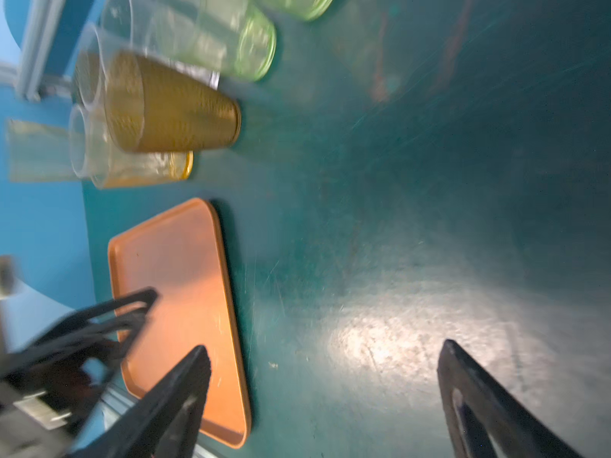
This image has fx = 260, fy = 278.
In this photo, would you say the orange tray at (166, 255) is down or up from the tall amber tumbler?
Down.
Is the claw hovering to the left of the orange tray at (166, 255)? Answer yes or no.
No.
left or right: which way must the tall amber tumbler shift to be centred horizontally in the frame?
Right.
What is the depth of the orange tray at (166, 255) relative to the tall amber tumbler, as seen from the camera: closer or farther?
Farther.
